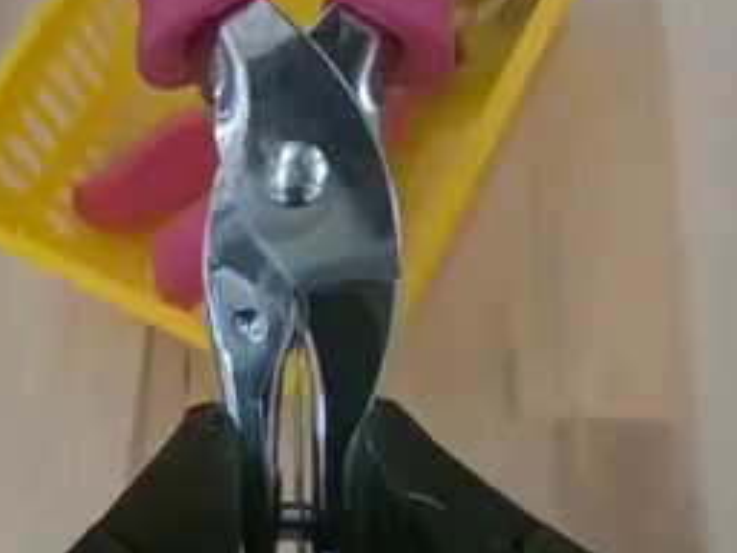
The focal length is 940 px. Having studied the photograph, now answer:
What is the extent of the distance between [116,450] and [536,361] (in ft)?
0.346

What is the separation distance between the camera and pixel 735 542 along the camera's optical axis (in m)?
0.210

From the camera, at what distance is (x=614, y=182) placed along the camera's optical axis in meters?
0.244

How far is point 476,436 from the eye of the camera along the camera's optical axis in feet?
0.733

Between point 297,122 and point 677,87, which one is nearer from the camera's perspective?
point 297,122

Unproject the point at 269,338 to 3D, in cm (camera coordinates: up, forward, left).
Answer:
(-0.6, 9.6, 1.0)

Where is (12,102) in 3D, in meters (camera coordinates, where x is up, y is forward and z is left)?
(0.041, 0.210, 0.084)

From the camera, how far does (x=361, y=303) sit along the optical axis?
0.319 feet

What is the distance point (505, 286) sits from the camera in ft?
0.777

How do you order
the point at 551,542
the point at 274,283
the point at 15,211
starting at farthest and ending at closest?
the point at 15,211
the point at 274,283
the point at 551,542

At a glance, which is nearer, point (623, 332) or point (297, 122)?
point (297, 122)

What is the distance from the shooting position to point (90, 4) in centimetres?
22.4

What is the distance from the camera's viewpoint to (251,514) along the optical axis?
0.094 meters

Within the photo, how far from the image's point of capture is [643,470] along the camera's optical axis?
21.7cm

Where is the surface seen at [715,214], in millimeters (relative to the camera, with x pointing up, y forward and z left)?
(15, 238, -81)

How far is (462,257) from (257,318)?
14.9cm

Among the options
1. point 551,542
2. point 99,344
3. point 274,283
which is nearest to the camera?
point 551,542

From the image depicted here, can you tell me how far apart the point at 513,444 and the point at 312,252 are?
0.137 metres

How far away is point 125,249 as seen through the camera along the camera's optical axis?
237mm

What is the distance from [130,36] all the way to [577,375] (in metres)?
0.140

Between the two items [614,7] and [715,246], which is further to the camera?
[614,7]

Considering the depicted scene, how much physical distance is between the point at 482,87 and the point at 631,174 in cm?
4.2

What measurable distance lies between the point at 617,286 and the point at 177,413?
0.111 meters
